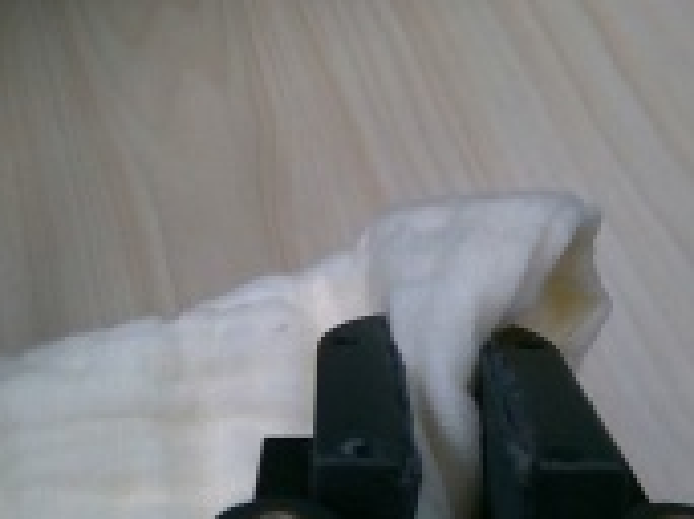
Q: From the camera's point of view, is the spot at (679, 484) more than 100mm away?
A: yes
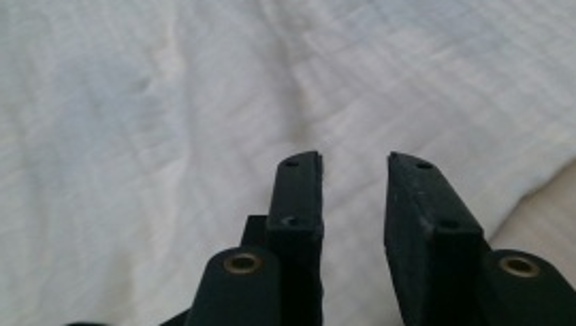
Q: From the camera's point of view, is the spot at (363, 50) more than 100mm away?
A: yes
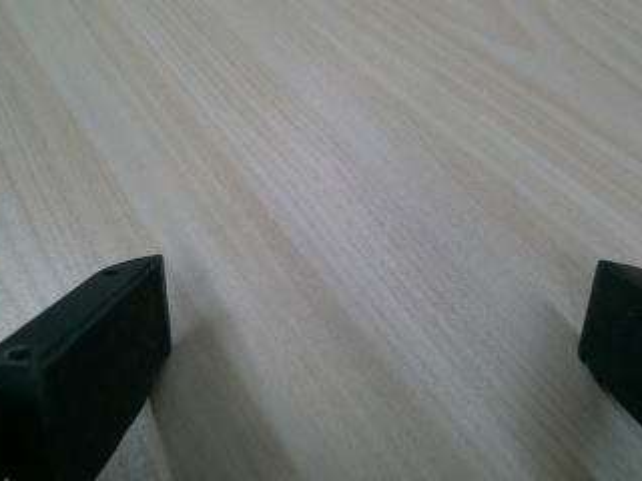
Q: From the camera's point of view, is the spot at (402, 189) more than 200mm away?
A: no
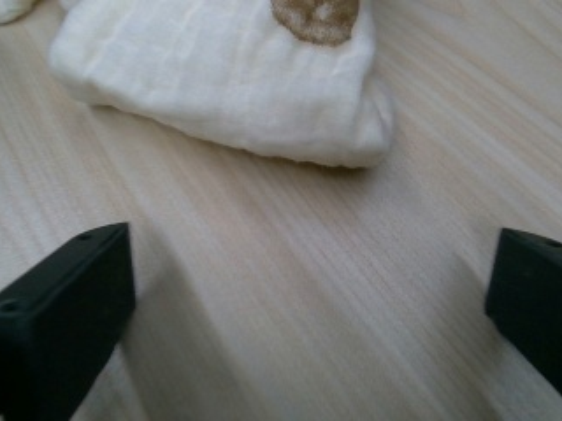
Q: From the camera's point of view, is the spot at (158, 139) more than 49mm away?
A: yes
